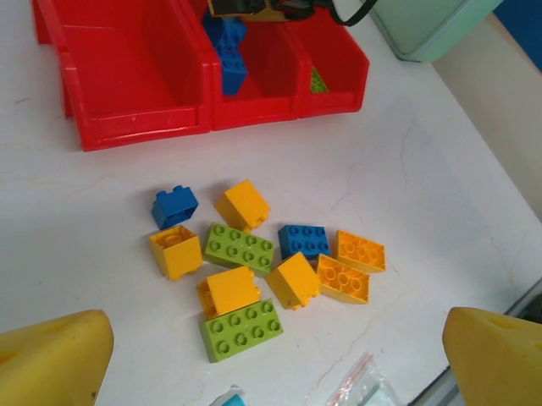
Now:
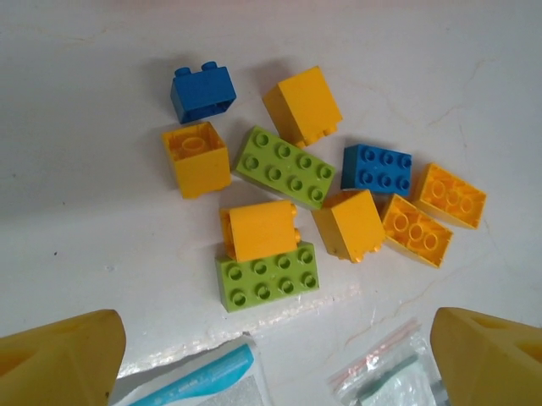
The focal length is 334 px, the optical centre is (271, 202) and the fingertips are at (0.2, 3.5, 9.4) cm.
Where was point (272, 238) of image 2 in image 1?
[240, 294]
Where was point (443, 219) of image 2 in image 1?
[359, 267]
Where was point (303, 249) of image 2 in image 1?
[264, 302]
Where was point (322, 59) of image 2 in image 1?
[249, 176]
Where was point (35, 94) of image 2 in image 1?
[55, 223]
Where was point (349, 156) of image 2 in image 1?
[282, 235]
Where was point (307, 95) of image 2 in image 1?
[244, 196]
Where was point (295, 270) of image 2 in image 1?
[262, 319]
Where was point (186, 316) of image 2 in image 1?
[183, 379]
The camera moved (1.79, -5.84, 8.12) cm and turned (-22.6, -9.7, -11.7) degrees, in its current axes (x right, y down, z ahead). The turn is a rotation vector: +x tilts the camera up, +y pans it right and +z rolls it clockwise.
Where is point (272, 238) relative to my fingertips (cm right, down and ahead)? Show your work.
In image 1: (240, 294)
Lens distortion: small
With the camera's turn undone = (240, 294) rotated by (22.6, 9.7, 11.7) degrees = (293, 158)
Shift in y = 158 - 238 = -80 px
Pixels from centre = 158 - 202 = -44 px
Depth = (focal length × move down - pixels from centre × move ahead) / shift = (334 × (-5.84) - (-44) × 8.12) / (-80) = (-1950.56 - (-357.28)) / (-80) = -1593.28 / (-80) = 19.9 cm
Right of the camera = (x - centre x) × depth / focal length = (272 - 271) × 19.9 / 334 = 0.1 cm
Down from the camera = (y - centre y) × depth / focal length = (238 - 202) × 19.9 / 334 = 2.1 cm
Offset = (right, down, depth) - fingertips = (0.1, 2.1, 19.9) - (0.2, 3.5, 9.4) = (-0.1, -1.4, 10.5) cm
Between the fingers? no
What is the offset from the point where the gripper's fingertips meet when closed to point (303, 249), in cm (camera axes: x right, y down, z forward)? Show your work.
In image 1: (264, 302)
Lens distortion: small
With the camera's turn undone = (264, 302) rotated by (22.6, 9.7, 11.7) degrees = (314, 171)
Shift in y = 171 - 249 = -78 px
Pixels from centre = 171 - 202 = -31 px
Depth = (focal length × move down - pixels from centre × move ahead) / shift = (334 × (-5.84) - (-31) × 8.12) / (-78) = (-1950.56 - (-251.72)) / (-78) = -1698.84 / (-78) = 21.8 cm
Right of the camera = (x - centre x) × depth / focal length = (303 - 271) × 21.8 / 334 = 2.1 cm
Down from the camera = (y - centre y) × depth / focal length = (249 - 202) × 21.8 / 334 = 3.1 cm
Offset = (right, down, depth) - fingertips = (2.1, 3.1, 21.8) - (0.2, 3.5, 9.4) = (1.9, -0.4, 12.4) cm
Between the fingers? no
